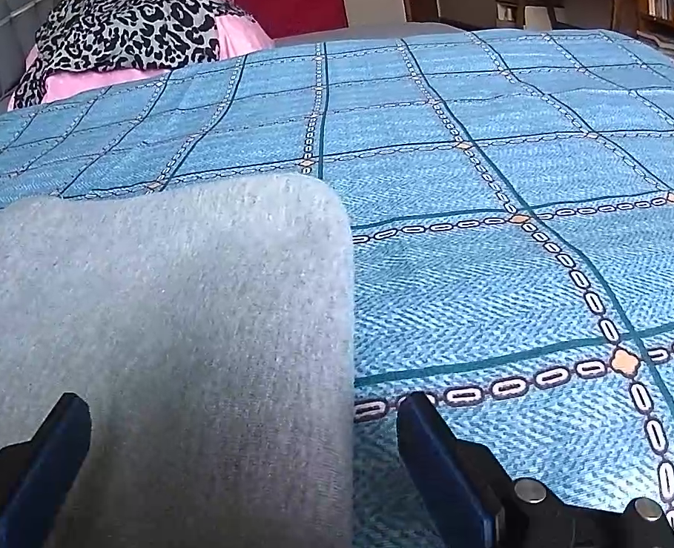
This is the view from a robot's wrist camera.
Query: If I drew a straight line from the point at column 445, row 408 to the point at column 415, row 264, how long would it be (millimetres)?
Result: 88
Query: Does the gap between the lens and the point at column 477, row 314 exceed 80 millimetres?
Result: Yes
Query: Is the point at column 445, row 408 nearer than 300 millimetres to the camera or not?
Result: Yes
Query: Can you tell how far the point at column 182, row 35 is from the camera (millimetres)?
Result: 986
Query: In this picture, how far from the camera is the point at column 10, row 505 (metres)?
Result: 0.06
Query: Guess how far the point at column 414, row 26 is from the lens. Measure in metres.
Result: 2.40
